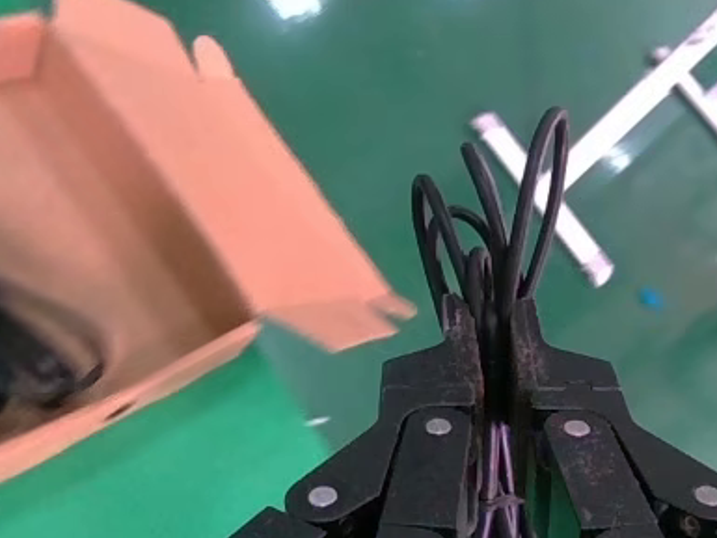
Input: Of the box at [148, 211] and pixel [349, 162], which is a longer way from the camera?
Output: pixel [349, 162]
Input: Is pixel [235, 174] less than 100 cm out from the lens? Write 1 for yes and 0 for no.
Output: 1
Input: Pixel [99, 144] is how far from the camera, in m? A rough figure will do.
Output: 0.53 m
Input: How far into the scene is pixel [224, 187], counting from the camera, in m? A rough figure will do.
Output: 0.57 m
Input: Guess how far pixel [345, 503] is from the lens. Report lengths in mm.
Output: 100 mm
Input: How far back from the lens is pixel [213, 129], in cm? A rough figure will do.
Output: 63 cm
